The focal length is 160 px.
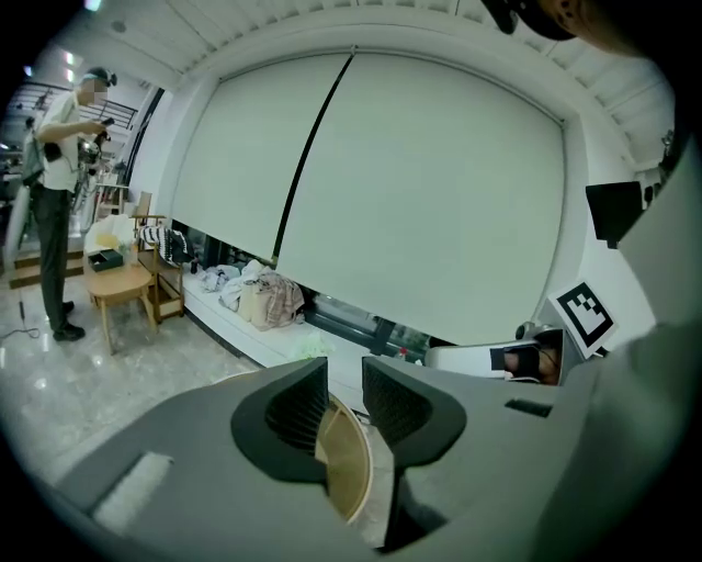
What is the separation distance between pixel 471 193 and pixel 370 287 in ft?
2.66

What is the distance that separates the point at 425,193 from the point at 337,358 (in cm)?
109.0

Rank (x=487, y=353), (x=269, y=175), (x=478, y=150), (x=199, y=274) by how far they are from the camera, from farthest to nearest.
(x=199, y=274), (x=269, y=175), (x=478, y=150), (x=487, y=353)

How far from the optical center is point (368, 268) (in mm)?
956

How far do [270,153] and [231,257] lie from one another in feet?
3.74

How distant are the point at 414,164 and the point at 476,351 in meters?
1.03

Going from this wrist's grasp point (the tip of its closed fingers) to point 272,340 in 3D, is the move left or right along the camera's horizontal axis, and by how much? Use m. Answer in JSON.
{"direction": "left", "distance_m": 0.494}

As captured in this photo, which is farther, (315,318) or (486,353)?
(315,318)

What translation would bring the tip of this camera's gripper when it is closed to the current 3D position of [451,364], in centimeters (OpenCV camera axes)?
(7.9, 2.1, 0.9)

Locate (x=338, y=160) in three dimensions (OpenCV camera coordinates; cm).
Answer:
(-7.0, -71.8, 89.3)

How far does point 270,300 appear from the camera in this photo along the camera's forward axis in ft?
2.99

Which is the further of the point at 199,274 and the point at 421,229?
the point at 199,274

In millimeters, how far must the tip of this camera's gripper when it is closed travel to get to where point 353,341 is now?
1114

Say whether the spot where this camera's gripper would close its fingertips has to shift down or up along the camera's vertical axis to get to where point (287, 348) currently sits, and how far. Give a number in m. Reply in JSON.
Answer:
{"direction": "down", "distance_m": 0.383}

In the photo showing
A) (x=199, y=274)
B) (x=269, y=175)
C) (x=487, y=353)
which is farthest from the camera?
(x=199, y=274)

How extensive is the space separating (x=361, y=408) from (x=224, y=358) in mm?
1058

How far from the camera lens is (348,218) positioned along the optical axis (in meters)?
0.94

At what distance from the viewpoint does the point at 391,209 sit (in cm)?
87.7

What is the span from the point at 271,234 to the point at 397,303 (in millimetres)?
936

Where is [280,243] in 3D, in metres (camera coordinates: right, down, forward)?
(-0.472, -0.236, 1.066)

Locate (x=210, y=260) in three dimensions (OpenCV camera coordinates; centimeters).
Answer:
(-136.8, -16.8, 134.1)

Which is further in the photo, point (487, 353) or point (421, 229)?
point (421, 229)

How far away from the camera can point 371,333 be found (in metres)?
1.23

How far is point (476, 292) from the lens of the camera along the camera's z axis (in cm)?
83.8

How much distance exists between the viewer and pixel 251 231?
1082 millimetres

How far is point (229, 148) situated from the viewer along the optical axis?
1.03m

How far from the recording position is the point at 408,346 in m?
1.18
